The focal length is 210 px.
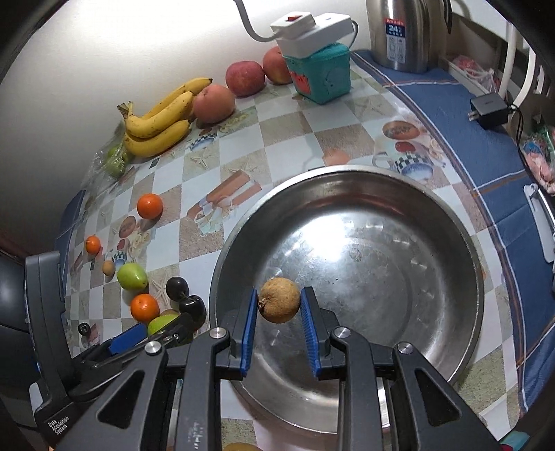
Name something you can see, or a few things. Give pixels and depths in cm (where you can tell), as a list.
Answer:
- steel kettle [402, 35]
- teal box [320, 74]: 21.9 cm
- steel bowl [416, 277]: 15.8 cm
- small brown fruit [279, 304]: 11.6 cm

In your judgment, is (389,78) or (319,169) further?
(389,78)

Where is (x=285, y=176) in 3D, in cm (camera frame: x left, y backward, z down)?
(-1.1, -23.3, -7.1)

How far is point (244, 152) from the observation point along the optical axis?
268 millimetres

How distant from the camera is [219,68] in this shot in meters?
0.327

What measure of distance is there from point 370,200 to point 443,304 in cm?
12.0

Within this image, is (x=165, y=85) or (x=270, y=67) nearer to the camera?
(x=270, y=67)

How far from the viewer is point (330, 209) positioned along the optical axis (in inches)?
7.92

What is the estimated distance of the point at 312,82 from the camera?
23.4cm

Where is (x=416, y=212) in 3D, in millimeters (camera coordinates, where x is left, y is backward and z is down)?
(-127, -163, -24)

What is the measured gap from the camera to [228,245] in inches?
7.38

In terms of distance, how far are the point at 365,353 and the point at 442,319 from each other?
0.448 ft

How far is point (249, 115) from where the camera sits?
301 millimetres

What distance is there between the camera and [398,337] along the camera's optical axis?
0.146 m

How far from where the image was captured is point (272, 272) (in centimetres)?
20.1

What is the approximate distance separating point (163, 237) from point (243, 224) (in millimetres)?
144

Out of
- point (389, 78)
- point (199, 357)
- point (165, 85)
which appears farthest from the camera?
point (165, 85)

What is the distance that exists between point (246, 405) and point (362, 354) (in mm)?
164
